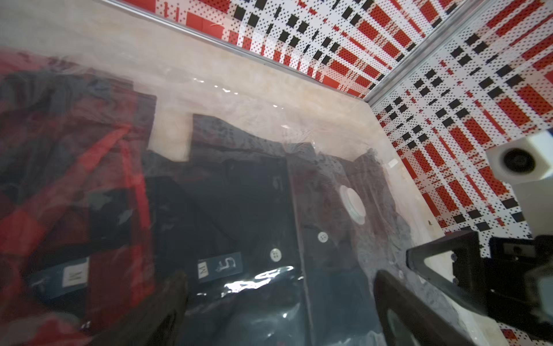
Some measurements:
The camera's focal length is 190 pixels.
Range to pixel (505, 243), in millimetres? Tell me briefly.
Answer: The camera sees pixel (505, 243) at a depth of 176 millimetres.
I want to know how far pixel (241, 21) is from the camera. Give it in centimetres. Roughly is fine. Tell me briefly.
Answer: Measured from the camera, pixel (241, 21) is 39 centimetres away.
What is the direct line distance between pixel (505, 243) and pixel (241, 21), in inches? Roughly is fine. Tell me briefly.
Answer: Pixel (241, 21) lies at a distance from pixel (505, 243) of about 19 inches.
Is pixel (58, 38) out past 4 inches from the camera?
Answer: Yep
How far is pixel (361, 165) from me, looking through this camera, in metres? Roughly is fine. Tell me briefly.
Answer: Pixel (361, 165) is at a depth of 0.40 metres.
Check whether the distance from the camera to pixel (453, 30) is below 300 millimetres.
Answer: Nope
